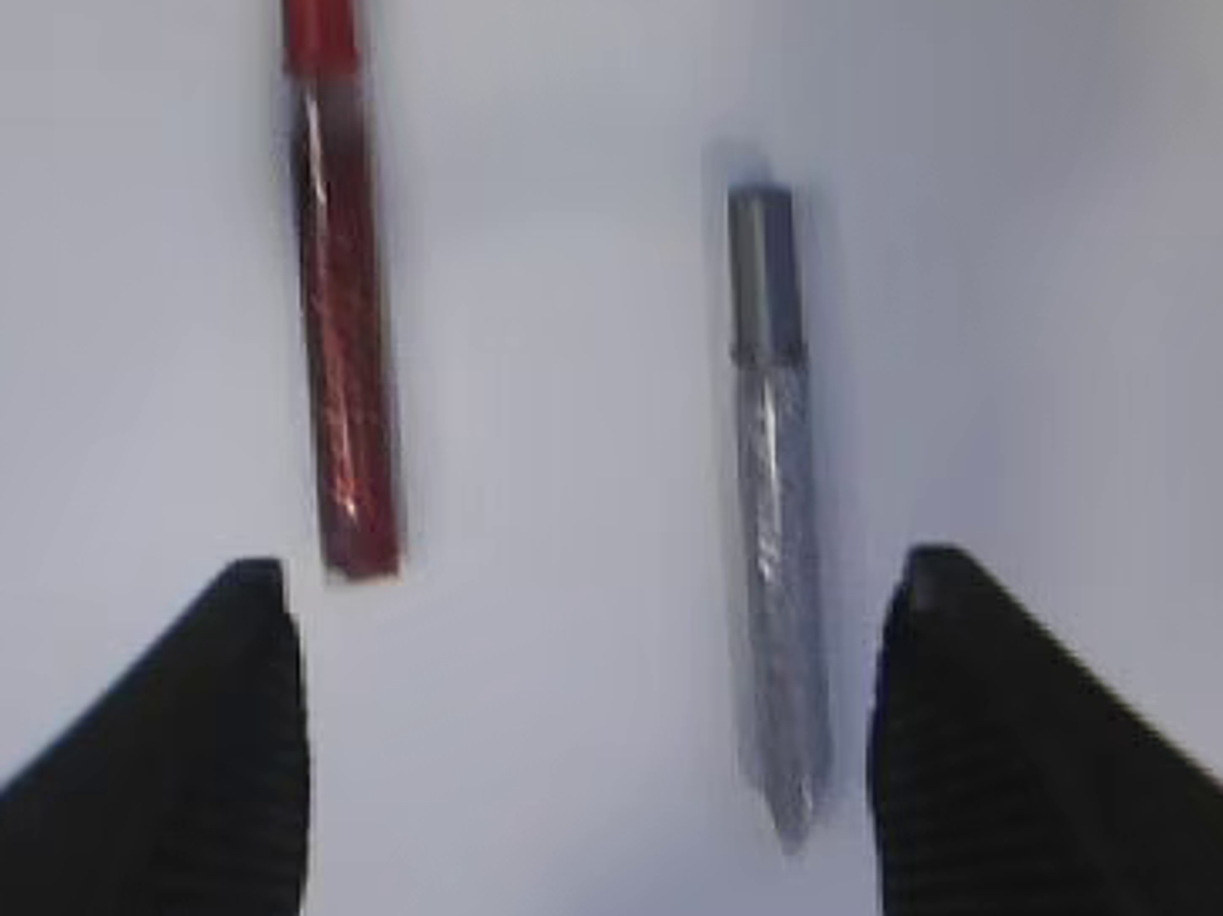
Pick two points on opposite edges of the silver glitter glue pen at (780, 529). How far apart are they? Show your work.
Actual size ≈ 13.1 cm
Edge pixels: (767, 186), (793, 849)
Size in pixels = sqrt((793 - 767)^2 + (849 - 186)^2) = 664 px
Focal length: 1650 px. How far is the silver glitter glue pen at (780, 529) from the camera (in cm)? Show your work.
Distance = focal length * actual size / size in pixels = 1650 * 13.1 / 664 = 32.6 cm
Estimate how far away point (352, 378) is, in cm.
29.7
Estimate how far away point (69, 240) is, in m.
0.305
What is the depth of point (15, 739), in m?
0.319
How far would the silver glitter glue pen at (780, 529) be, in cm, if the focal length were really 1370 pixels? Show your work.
Distance = focal length * actual size / size in pixels = 1370 * 13.1 / 664 = 27.0 cm
